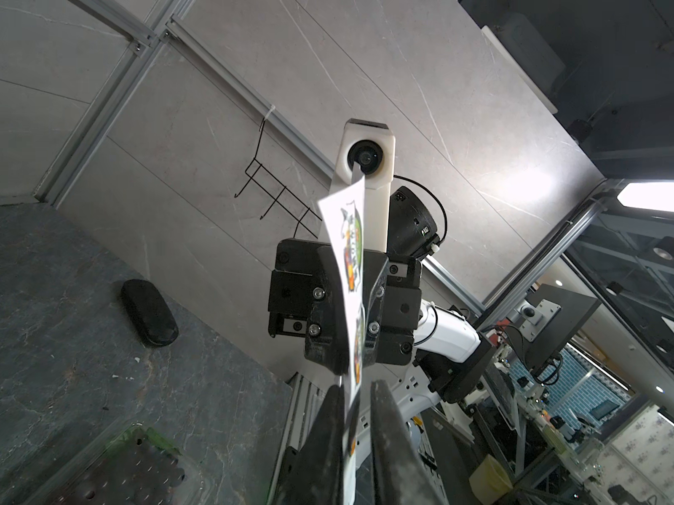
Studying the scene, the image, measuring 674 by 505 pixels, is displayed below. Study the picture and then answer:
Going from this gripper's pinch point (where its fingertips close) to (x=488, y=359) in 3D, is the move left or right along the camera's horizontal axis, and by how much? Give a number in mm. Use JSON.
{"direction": "right", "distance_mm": 241}

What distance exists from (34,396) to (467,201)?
33.67 inches

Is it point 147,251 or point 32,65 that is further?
point 147,251

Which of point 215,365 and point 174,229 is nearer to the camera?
point 215,365

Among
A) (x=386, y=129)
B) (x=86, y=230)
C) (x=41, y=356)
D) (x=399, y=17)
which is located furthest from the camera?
(x=86, y=230)

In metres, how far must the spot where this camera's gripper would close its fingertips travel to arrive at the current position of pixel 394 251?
0.18

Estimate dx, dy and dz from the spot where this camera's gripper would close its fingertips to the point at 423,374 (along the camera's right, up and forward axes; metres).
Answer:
(0.142, -0.147, 0.382)

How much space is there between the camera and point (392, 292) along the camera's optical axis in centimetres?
18.9

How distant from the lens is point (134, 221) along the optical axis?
75.0 centimetres

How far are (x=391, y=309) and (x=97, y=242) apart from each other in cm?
77.3

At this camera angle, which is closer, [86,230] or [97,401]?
[97,401]

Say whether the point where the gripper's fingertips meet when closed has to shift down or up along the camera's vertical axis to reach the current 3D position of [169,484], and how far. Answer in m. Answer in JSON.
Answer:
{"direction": "down", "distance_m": 0.216}

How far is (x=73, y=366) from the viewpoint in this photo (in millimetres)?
475

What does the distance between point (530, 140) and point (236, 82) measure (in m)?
0.73

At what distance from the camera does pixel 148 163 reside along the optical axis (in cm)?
71.9

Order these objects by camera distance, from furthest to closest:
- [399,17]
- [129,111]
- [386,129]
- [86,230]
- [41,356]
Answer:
[86,230], [129,111], [399,17], [41,356], [386,129]

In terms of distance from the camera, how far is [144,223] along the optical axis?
2.467ft

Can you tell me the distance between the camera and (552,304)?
71.2 cm

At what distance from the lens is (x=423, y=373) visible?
481 mm

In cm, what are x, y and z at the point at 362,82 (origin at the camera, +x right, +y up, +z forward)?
(6.2, 38.2, 65.9)

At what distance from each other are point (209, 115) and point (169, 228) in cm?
28.6

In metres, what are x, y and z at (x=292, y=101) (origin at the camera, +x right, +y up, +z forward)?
(-0.104, 0.340, 0.676)

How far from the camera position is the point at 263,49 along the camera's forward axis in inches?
25.72

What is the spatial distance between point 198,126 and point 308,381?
0.69 m

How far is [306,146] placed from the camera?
2.230ft

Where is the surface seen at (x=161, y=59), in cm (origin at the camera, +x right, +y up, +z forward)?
(-40.1, 41.6, 66.6)

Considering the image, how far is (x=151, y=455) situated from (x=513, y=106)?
3.010 feet
